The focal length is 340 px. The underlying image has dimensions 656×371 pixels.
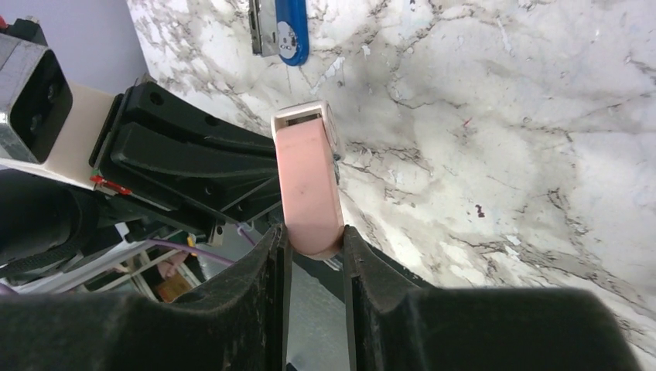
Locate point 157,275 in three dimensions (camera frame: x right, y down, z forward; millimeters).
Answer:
(-1246, 637, 2407)

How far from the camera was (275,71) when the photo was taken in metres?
0.314

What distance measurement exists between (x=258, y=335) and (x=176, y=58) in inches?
19.13

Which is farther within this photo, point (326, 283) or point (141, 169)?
point (326, 283)

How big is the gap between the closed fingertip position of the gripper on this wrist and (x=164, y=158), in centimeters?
9.6

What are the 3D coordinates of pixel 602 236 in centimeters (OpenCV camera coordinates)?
(14.1, 2.5, 17.2)

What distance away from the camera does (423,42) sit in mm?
197

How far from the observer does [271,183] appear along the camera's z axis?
0.223 meters

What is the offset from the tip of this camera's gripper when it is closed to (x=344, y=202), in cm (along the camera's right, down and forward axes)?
(1.9, -0.5, 17.6)

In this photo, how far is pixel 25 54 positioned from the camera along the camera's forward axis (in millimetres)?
137

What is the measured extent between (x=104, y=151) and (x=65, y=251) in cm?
13.7

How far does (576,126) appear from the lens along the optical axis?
6.28 inches

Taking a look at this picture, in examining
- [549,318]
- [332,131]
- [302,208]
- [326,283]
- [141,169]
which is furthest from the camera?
[326,283]

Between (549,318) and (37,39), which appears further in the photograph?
(37,39)

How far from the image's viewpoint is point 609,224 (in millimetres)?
167

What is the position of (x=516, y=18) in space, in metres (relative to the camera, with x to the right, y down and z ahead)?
(0.089, -0.081, 0.158)

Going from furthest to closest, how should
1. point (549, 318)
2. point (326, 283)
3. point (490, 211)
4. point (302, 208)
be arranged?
1. point (326, 283)
2. point (490, 211)
3. point (302, 208)
4. point (549, 318)

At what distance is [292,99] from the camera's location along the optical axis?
0.314 m

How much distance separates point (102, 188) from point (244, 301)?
0.491 ft

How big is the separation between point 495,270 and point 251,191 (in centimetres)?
17.5

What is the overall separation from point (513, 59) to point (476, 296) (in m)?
0.172

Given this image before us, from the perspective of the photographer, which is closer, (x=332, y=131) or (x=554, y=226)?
(x=332, y=131)

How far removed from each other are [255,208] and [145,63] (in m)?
0.528

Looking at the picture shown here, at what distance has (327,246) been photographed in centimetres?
13.2

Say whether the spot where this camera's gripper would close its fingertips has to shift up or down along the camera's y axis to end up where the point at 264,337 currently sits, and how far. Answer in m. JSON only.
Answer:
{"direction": "down", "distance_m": 0.018}

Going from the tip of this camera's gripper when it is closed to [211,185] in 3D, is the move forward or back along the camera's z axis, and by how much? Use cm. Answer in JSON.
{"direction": "forward", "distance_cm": 6.9}

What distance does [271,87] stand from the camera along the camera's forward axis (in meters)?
0.330
